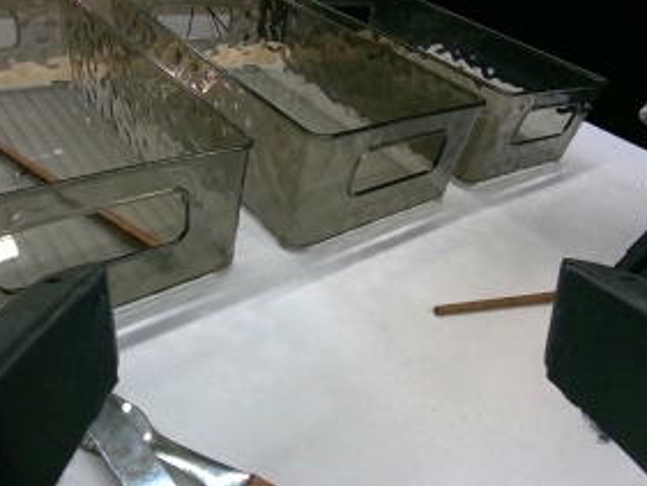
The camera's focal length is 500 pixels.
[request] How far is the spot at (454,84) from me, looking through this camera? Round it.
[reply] 0.35 m.
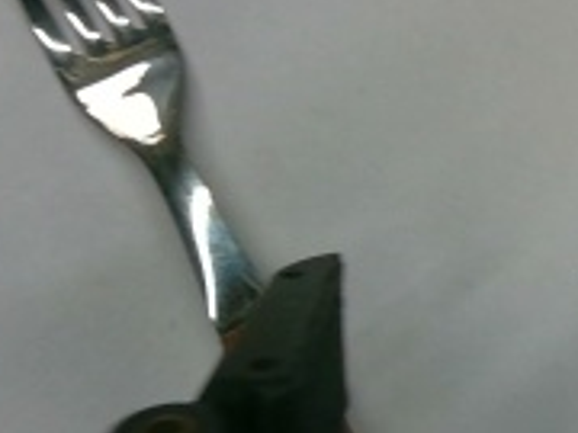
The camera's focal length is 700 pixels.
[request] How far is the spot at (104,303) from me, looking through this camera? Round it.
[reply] 0.15 m.
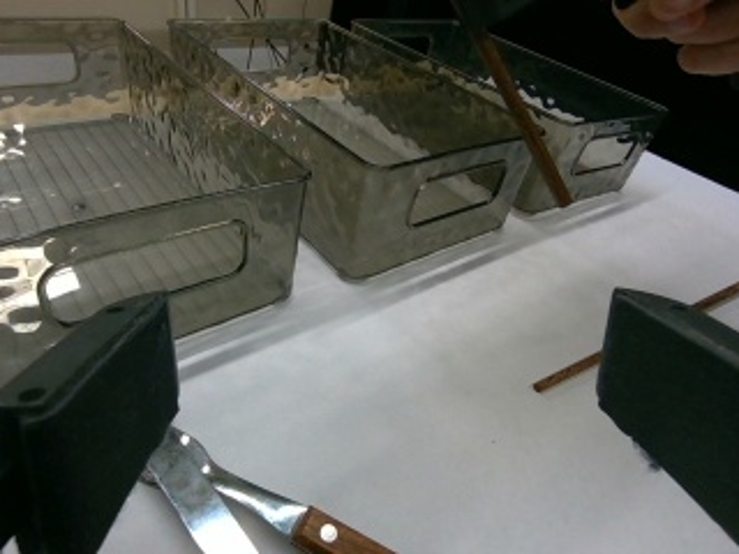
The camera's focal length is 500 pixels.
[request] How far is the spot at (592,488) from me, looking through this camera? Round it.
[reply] 0.22 m.
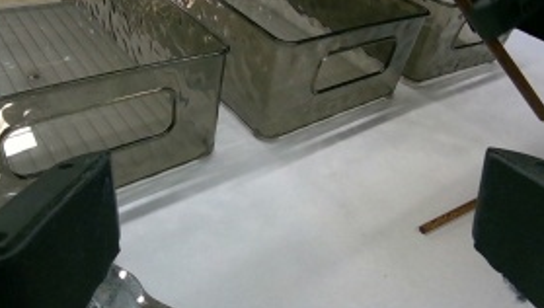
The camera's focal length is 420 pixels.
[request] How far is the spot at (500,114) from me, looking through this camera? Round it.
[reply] 0.38 m.
